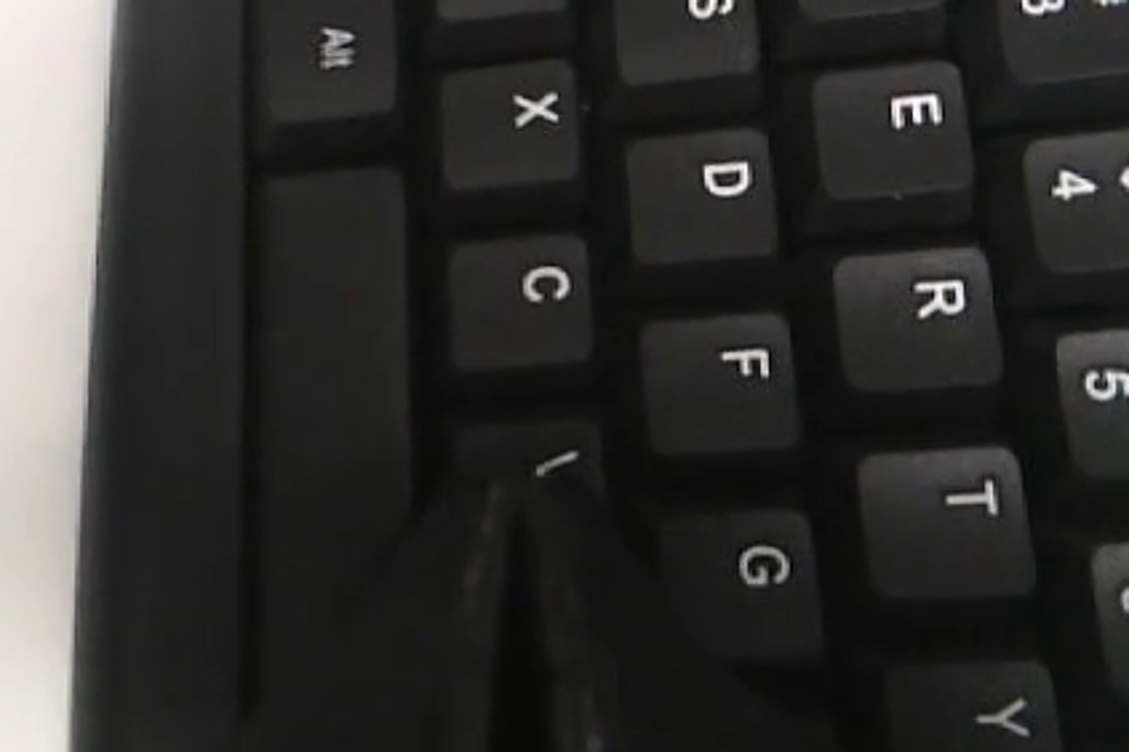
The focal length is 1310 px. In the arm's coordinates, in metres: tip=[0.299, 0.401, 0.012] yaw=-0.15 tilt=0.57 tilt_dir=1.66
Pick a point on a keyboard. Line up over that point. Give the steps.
Keyboard: at (783, 116)
Going straight down, the gripper lands at: (523, 641)
Offset right in the image ≈ 0.026 m
Offset up in the image ≈ 0.053 m
Image right, in the arm's axes = (cos(yaw), sin(yaw)) = (cos(-0.15), sin(-0.15)) = (0.989, -0.149)
Image up, in the arm's axes = (-sin(yaw), cos(yaw)) = (0.149, 0.989)
Move = offset right × image right + offset up × image up = 0.026 × (0.989, -0.149) + 0.053 × (0.149, 0.989) = (0.034, 0.049) m
New position = tip + move = (0.299, 0.401) + (0.034, 0.049) = (0.333, 0.450) m
Distance to move = √(0.034² + 0.049²) = 0.060 m
Lined up to begin with (within 0.02 m)? 0.060 ≥ 0.02, so no
